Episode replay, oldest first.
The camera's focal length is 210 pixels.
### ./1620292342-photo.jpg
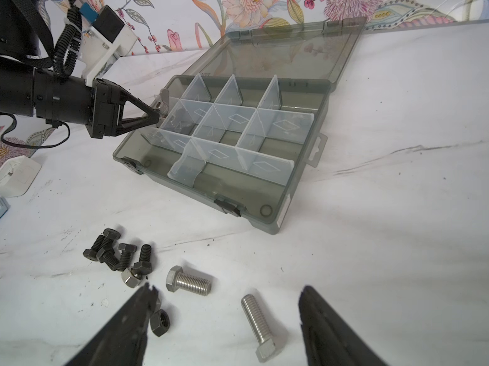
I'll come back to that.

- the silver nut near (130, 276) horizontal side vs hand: left
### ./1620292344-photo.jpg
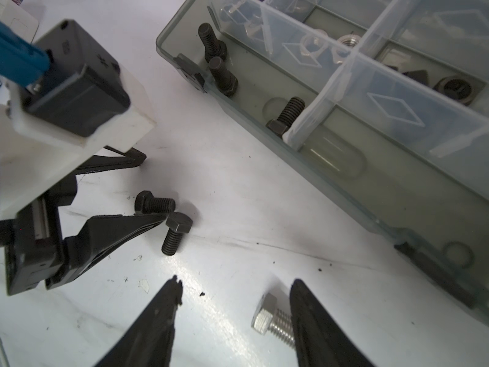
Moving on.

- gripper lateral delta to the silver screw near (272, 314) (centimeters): 2.8 right
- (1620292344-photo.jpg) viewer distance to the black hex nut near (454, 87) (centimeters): 14.0
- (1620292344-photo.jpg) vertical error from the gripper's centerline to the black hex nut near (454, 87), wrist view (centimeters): 7.3 up
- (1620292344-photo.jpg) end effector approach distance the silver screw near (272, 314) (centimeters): 2.2
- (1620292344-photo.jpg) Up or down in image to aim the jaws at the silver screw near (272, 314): down
